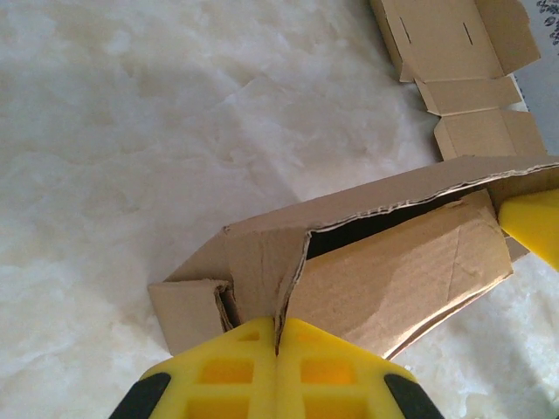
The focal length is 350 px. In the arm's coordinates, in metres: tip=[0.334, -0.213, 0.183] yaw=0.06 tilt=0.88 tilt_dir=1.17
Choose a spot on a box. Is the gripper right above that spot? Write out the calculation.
Box: pixel (276, 264)
Where the gripper would land: (176, 327)
Offset right in the picture ≈ -0.007 m, ignoring height (the point only appears right of the landing spot because of the viewpoint)
Offset up in the picture ≈ 0.018 m
Picture right, in the arm's axes = (cos(yaw), sin(yaw)) = (cos(0.06), sin(0.06)) = (0.998, 0.060)
Picture up, in the arm's axes = (-sin(yaw), cos(yaw)) = (-0.060, 0.998)
Move = offset right · picture right + offset up · picture up = -0.007 · (0.998, 0.060) + 0.018 · (-0.060, 0.998) = (-0.008, 0.018) m
New position = tip + move = (0.334, -0.213) + (-0.008, 0.018) = (0.326, -0.195) m
Distance to move = √((-0.008)² + 0.018²) = 0.01970 m
Lined up (within 0.02 m)? 0.01970 < 0.02, so yes
